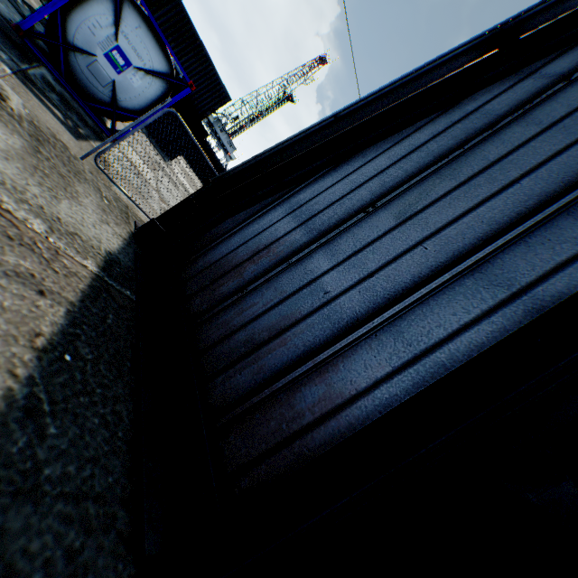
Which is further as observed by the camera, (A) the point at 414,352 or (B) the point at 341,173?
(B) the point at 341,173

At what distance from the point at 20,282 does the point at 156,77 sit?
355 inches

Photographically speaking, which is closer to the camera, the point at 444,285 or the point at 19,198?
the point at 444,285

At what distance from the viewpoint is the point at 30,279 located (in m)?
2.31

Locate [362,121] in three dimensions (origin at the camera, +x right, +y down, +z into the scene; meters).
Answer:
(1.14, -2.60, 4.48)

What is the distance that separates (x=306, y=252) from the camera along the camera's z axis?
341cm

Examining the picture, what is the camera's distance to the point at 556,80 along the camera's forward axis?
3432mm

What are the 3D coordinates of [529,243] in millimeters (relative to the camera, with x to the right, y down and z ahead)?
(1991, -377, 2391)

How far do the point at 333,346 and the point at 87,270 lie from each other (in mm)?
2668

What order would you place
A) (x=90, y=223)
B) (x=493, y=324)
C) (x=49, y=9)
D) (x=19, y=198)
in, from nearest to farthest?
(x=493, y=324)
(x=19, y=198)
(x=90, y=223)
(x=49, y=9)

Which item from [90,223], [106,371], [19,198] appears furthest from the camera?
[90,223]

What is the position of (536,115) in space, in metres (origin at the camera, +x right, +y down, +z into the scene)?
(2.76, -1.95, 3.23)

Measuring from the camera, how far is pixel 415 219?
304cm

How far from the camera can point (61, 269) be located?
8.89 ft

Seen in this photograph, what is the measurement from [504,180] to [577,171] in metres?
0.53

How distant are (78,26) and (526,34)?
9798 mm

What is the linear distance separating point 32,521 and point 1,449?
398 millimetres

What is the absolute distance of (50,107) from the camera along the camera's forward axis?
605 cm

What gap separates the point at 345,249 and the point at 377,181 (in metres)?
1.17

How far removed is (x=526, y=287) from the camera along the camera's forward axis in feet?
7.20

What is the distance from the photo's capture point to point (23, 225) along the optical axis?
260cm

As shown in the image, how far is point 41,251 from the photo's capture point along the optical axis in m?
2.60

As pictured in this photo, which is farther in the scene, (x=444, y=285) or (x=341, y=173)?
(x=341, y=173)
